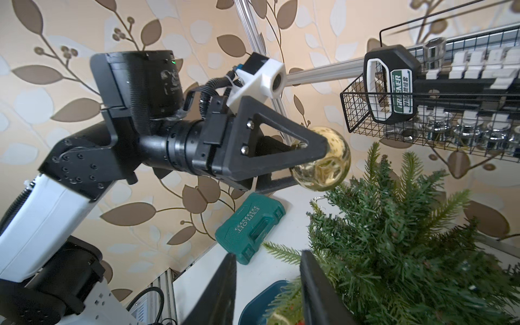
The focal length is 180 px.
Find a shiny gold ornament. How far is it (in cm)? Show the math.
Location: (326, 163)
Edges: (310, 189), (337, 132)
Size in the image = √((337 − 310)² + (189 − 132)²) = 63 px
Actual size ≈ 5.4 cm
Depth = focal length × actual size / size in the image = 180 × 5.4 / 63 = 15.4 cm
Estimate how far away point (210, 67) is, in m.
0.674
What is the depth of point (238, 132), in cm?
15.3
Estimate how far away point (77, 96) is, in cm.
51.4
